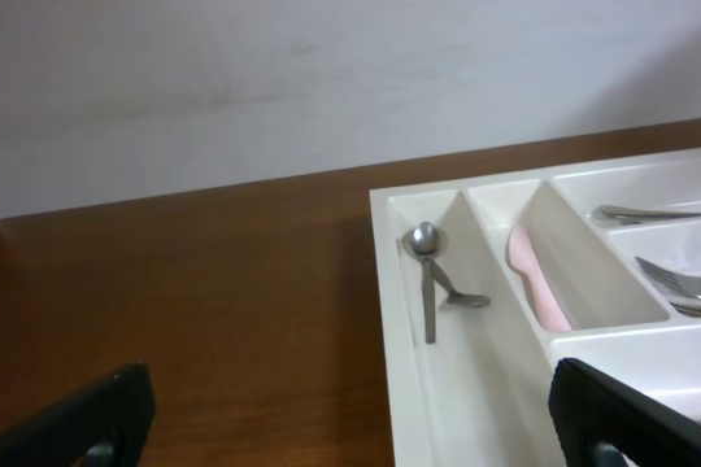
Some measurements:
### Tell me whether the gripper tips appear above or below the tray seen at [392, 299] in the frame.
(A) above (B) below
B

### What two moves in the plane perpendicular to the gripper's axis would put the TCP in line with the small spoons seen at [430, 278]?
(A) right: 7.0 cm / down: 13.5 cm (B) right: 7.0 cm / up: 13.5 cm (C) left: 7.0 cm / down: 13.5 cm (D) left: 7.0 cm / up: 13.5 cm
A

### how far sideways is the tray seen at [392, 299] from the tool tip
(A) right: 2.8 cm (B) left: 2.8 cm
A

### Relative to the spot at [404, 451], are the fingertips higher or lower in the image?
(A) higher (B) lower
A

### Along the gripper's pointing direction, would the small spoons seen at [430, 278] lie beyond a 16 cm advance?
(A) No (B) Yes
B

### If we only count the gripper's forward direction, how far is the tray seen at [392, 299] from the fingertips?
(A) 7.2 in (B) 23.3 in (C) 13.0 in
A

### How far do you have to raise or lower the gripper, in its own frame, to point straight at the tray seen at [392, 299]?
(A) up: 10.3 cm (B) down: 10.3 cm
B

